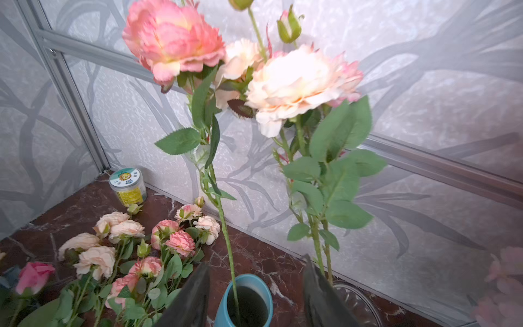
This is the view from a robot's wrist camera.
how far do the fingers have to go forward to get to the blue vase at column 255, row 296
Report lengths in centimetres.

About 11.3 centimetres.

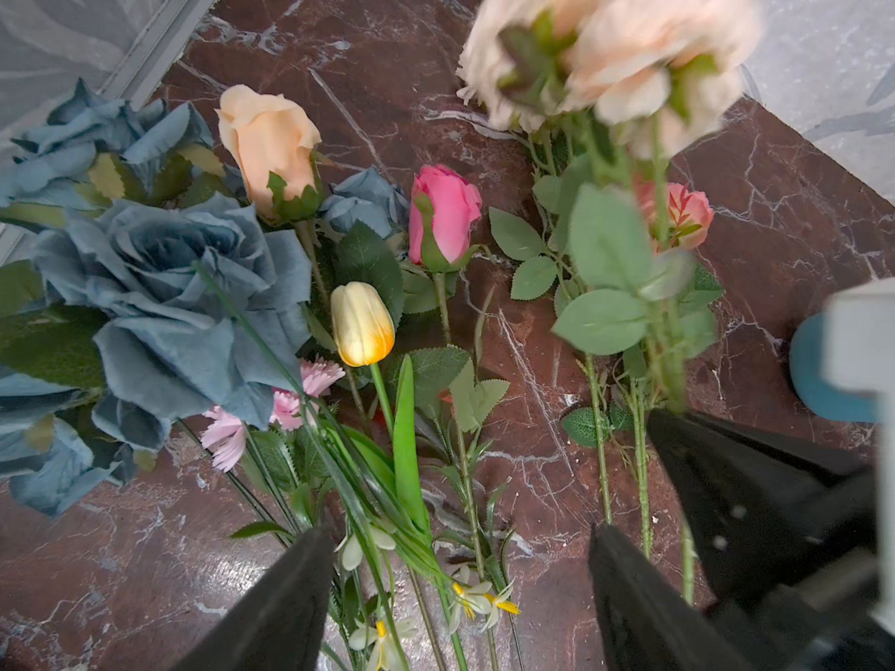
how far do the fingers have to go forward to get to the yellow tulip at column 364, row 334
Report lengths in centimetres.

About 11.6 centimetres.

